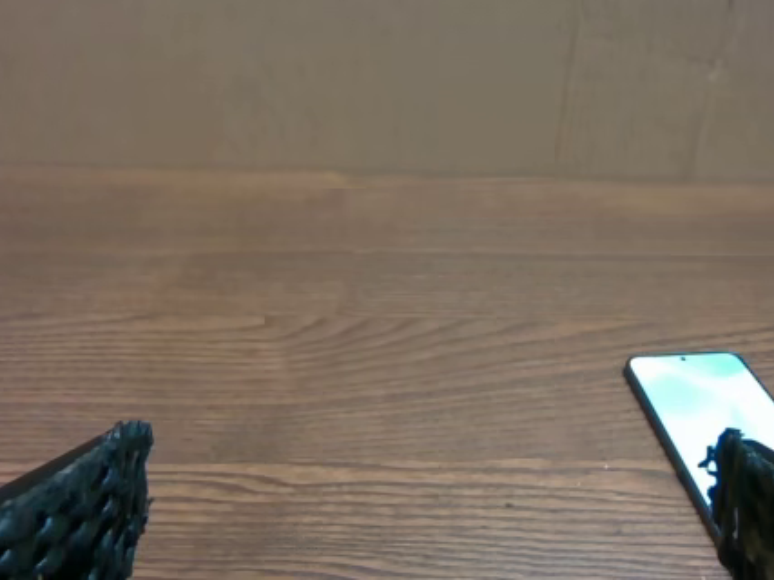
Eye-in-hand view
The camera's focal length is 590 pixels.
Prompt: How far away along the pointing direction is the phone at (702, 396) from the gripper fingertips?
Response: 19.7 cm forward.

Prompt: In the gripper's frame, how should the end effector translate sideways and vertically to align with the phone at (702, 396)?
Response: Shift 15.1 cm right and 14.9 cm down.

